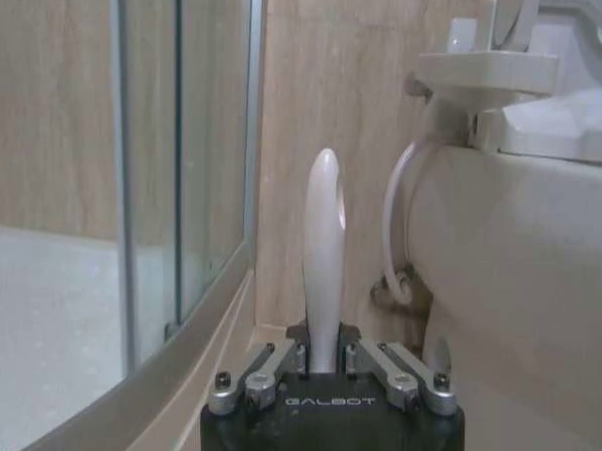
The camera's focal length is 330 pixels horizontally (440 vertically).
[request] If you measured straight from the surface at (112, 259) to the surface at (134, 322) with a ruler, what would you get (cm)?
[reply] 47 centimeters
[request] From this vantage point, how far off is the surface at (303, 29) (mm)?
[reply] 742 millimeters
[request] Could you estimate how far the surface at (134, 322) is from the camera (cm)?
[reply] 41 centimeters
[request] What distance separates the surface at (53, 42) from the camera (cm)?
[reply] 81 centimeters
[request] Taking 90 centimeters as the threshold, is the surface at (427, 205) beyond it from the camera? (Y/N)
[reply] N
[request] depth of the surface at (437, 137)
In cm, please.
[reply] 55 centimeters
